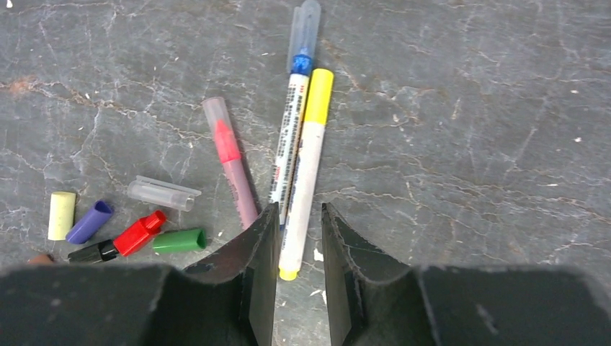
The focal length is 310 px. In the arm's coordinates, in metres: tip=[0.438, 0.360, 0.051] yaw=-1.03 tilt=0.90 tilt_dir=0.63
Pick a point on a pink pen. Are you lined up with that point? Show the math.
Pink pen: pixel (233, 162)
Spot straight below the gripper: (306, 204)
Offset right in the image ≈ -0.044 m
Offset up in the image ≈ 0.024 m
Image right, in the arm's axes = (cos(yaw), sin(yaw)) = (cos(-1.03), sin(-1.03)) = (0.515, -0.857)
Image up, in the arm's axes = (-sin(yaw), cos(yaw)) = (0.857, 0.515)
Move = offset right · image right + offset up · image up = -0.044 · (0.515, -0.857) + 0.024 · (0.857, 0.515) = (-0.002, 0.050) m
New position = tip + move = (0.438, 0.360) + (-0.002, 0.050) = (0.436, 0.410) m
Distance to move = √((-0.002)² + 0.050²) = 0.050 m
Lined up (within 0.02 m)? 0.050 ≥ 0.02, so no
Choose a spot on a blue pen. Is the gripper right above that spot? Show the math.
Blue pen: pixel (292, 130)
Spot straight below the gripper: (306, 204)
Offset right in the image ≈ -0.008 m
Offset up in the image ≈ 0.042 m
Image right, in the arm's axes = (cos(yaw), sin(yaw)) = (cos(-1.03), sin(-1.03)) = (0.515, -0.857)
Image up, in the arm's axes = (-sin(yaw), cos(yaw)) = (0.857, 0.515)
Move = offset right · image right + offset up · image up = -0.008 · (0.515, -0.857) + 0.042 · (0.857, 0.515) = (0.032, 0.028) m
New position = tip + move = (0.438, 0.360) + (0.032, 0.028) = (0.470, 0.388) m
Distance to move = √(0.032² + 0.028²) = 0.043 m
Lined up (within 0.02 m)? 0.043 ≥ 0.02, so no
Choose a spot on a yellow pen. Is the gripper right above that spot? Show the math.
Yellow pen: pixel (305, 166)
Spot straight below the gripper: (306, 204)
Offset right in the image ≈ -0.001 m
Offset up in the image ≈ 0.022 m
Image right, in the arm's axes = (cos(yaw), sin(yaw)) = (cos(-1.03), sin(-1.03)) = (0.515, -0.857)
Image up, in the arm's axes = (-sin(yaw), cos(yaw)) = (0.857, 0.515)
Move = offset right · image right + offset up · image up = -0.001 · (0.515, -0.857) + 0.022 · (0.857, 0.515) = (0.018, 0.012) m
New position = tip + move = (0.438, 0.360) + (0.018, 0.012) = (0.456, 0.372) m
Distance to move = √(0.018² + 0.012²) = 0.022 m
Lined up (within 0.02 m)? 0.022 ≥ 0.02, so no
